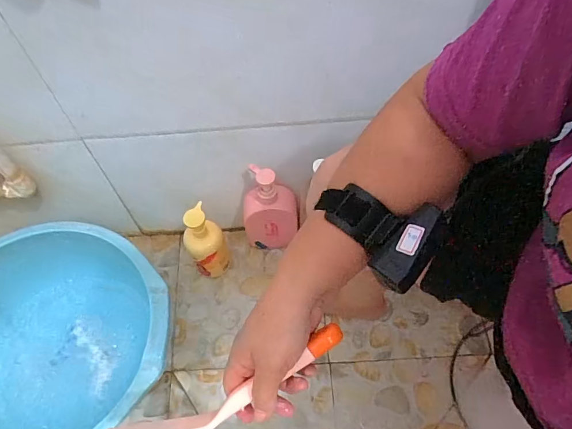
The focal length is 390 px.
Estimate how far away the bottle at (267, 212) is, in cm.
75.4
